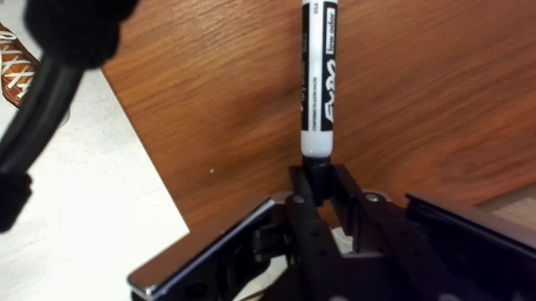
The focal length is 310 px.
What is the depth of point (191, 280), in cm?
8.5
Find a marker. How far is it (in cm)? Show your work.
Location: (315, 105)
Edge pixels: (301, 78), (334, 79)
Size in the image = sqrt((334 - 301)^2 + (79 - 78)^2) = 33 px
Physical size ≈ 1.6 cm
Depth = focal length * physical size / size in the image = 310 * 1.6 / 33 = 15.0 cm
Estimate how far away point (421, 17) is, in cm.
19.1
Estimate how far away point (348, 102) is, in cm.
20.4
